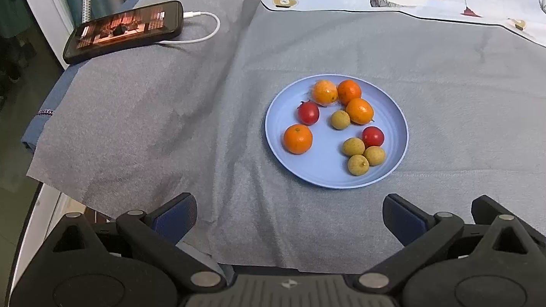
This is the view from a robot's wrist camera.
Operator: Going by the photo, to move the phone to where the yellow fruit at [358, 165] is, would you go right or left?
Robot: right
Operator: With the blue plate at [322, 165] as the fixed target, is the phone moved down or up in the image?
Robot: down
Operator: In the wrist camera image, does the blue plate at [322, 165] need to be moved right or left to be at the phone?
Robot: left
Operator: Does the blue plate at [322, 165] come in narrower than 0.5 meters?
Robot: yes
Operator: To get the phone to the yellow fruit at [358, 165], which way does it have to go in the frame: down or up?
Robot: down
